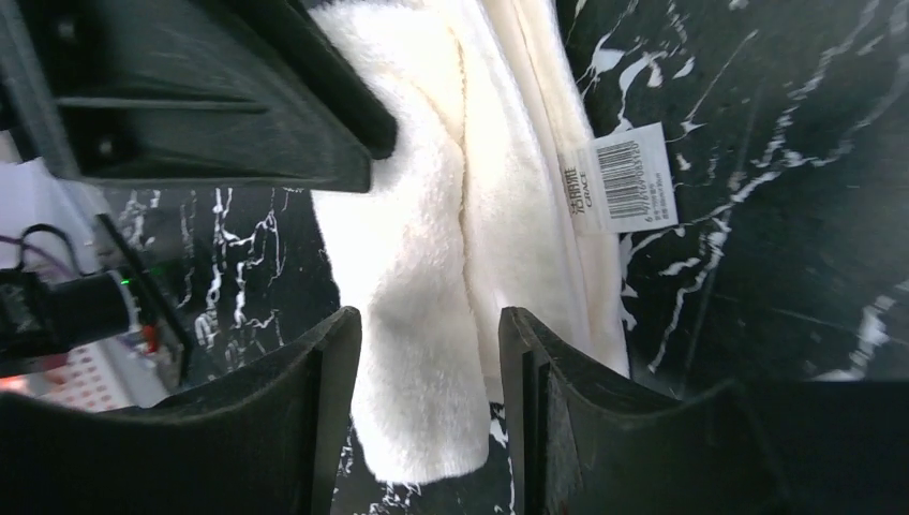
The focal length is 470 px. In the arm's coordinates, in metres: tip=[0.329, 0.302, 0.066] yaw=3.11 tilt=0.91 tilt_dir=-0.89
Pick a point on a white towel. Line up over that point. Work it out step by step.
White towel: at (452, 247)
Going straight down, the gripper lands at: (487, 292)
Error right in the picture ~ -0.008 m
Error up in the picture ~ 0.019 m
Picture right, in the arm's axes = (cos(yaw), sin(yaw)) = (cos(3.11), sin(3.11)) = (-1.000, 0.032)
Picture up, in the arm's axes = (-sin(yaw), cos(yaw)) = (-0.032, -1.000)
Move = error right * picture right + error up * picture up = -0.008 * (-1.000, 0.032) + 0.019 * (-0.032, -1.000) = (0.007, -0.019) m
New position = tip + move = (0.329, 0.302) + (0.007, -0.019) = (0.336, 0.283) m
Distance to move = sqrt(0.007**2 + (-0.019)**2) = 0.02025 m
Lined up before the move (within 0.02 m)? 0.02025 >= 0.02, so no
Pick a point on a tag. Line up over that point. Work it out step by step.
Tag: at (616, 174)
Going straight down, the gripper lands at: (487, 292)
Error right in the picture ~ 0.042 m
Error up in the picture ~ 0.045 m
Picture right, in the arm's axes = (cos(yaw), sin(yaw)) = (cos(3.11), sin(3.11)) = (-1.000, 0.032)
Picture up, in the arm's axes = (-sin(yaw), cos(yaw)) = (-0.032, -1.000)
Move = error right * picture right + error up * picture up = 0.042 * (-1.000, 0.032) + 0.045 * (-0.032, -1.000) = (-0.043, -0.044) m
New position = tip + move = (0.329, 0.302) + (-0.043, -0.044) = (0.286, 0.258) m
Distance to move = sqrt((-0.043)**2 + (-0.044)**2) = 0.062 m
Lined up before the move (within 0.02 m)? 0.062 >= 0.02, so no
